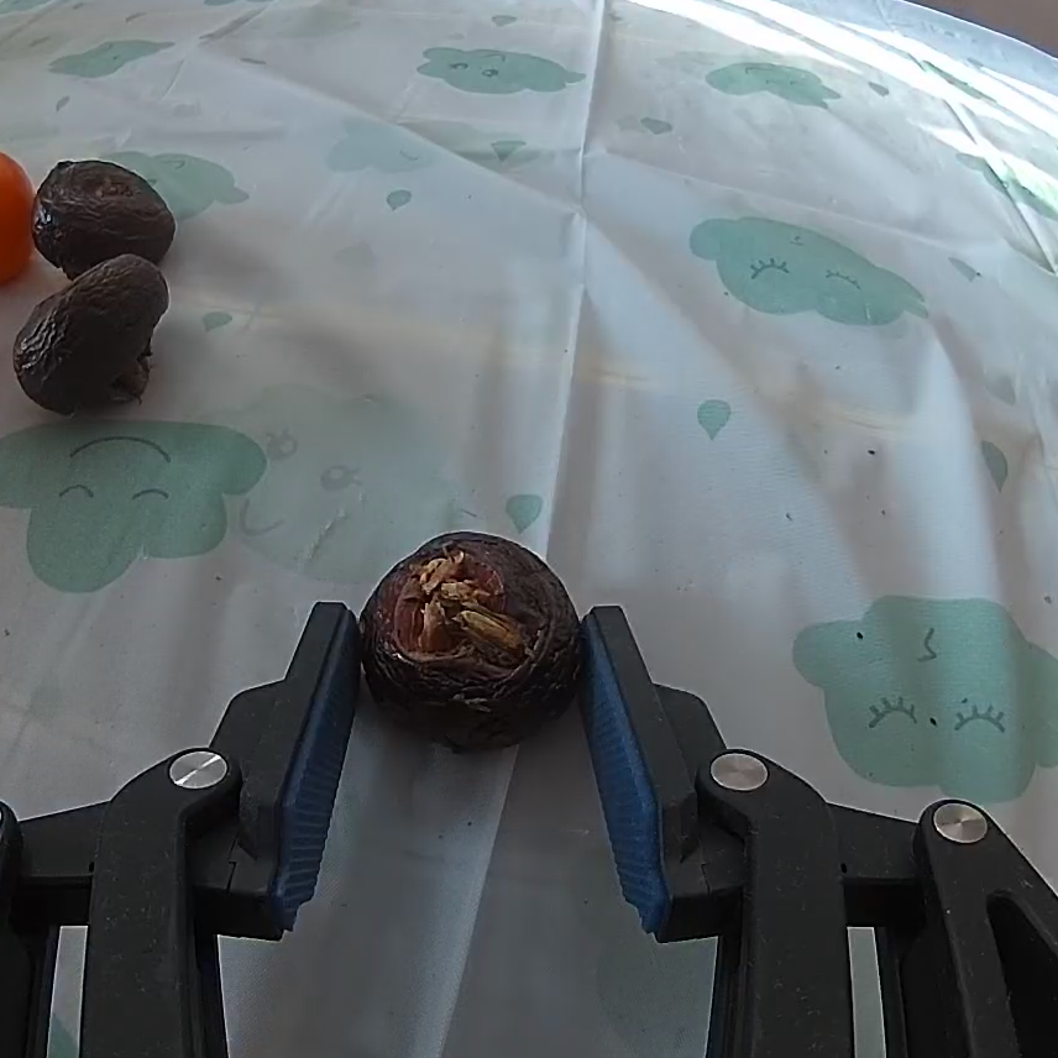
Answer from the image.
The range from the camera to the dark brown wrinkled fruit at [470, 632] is 108 millimeters.
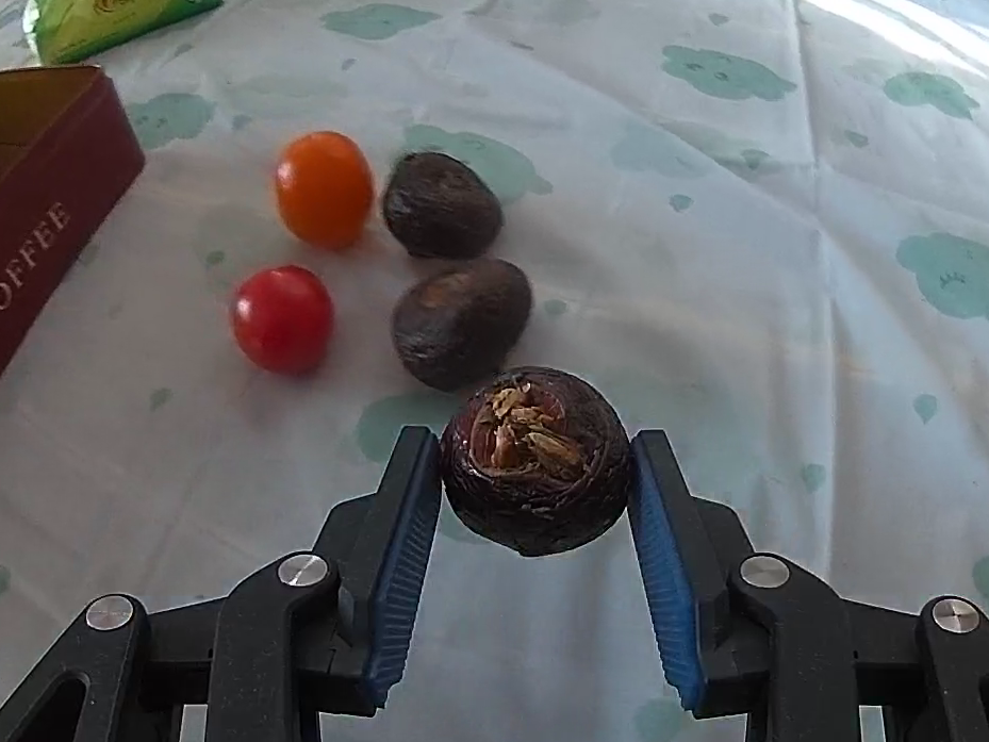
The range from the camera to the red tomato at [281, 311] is 170 millimeters.
